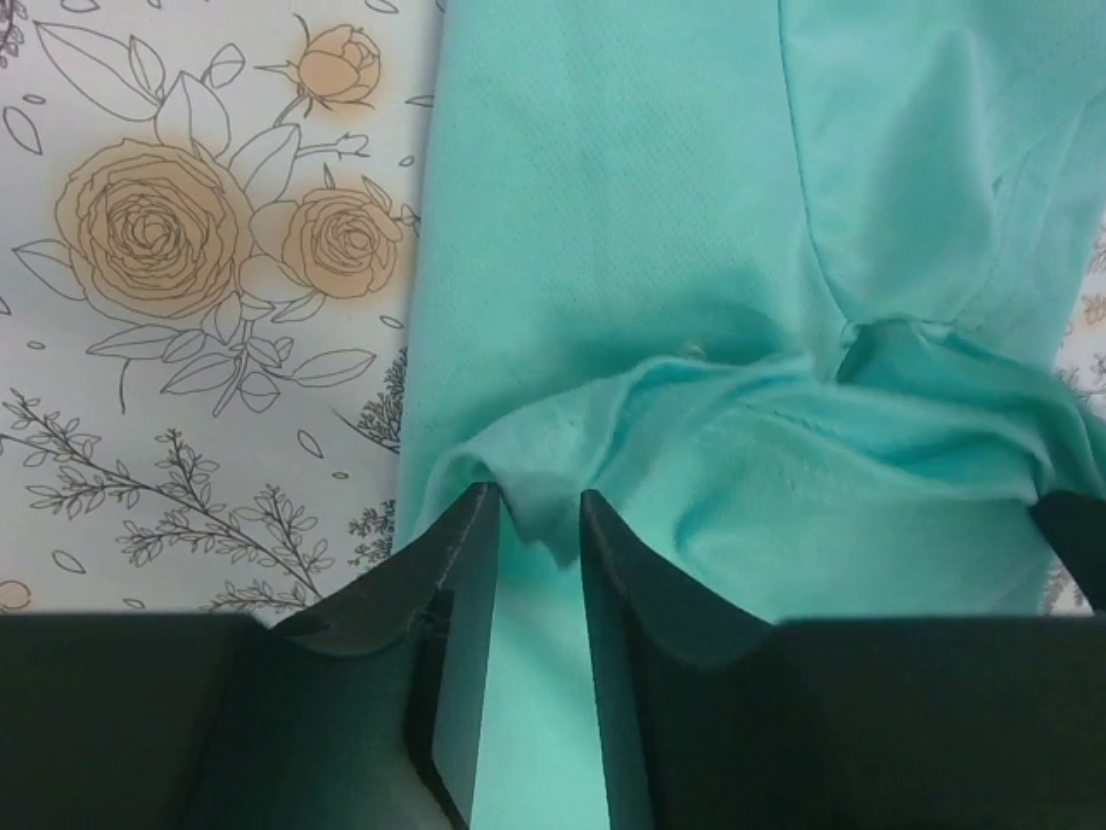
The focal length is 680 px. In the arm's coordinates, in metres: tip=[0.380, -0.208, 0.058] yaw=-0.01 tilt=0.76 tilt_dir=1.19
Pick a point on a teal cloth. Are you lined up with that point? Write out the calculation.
Teal cloth: pixel (754, 255)
Going straight down, the gripper lands at: (521, 492)
Offset right in the image ≈ 0.062 m
Offset up in the image ≈ 0.056 m
Image right, in the arm's axes = (cos(yaw), sin(yaw)) = (cos(-0.01), sin(-0.01)) = (1.000, -0.010)
Image up, in the arm's axes = (-sin(yaw), cos(yaw)) = (0.010, 1.000)
Move = offset right · image right + offset up · image up = 0.062 · (1.000, -0.010) + 0.056 · (0.010, 1.000) = (0.063, 0.055) m
New position = tip + move = (0.380, -0.208) + (0.063, 0.055) = (0.443, -0.153) m
Length of the move = √(0.063² + 0.055²) = 0.084 m
Lined up (within 0.02 m)? 0.084 ≥ 0.02, so no
